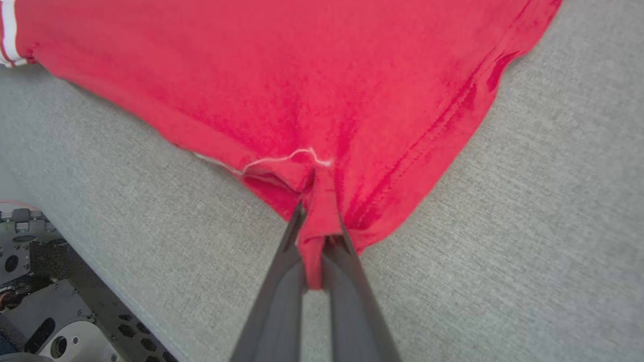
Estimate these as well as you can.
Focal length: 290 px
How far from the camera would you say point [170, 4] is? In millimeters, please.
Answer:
178 mm
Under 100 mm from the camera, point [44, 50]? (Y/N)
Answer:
N
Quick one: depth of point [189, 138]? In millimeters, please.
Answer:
150 mm
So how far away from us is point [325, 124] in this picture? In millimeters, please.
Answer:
148 mm
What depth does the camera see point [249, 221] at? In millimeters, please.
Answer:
153 mm
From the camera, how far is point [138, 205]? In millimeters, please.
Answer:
168 mm
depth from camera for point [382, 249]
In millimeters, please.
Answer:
140 mm
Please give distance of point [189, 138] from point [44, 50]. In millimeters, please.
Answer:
144 mm
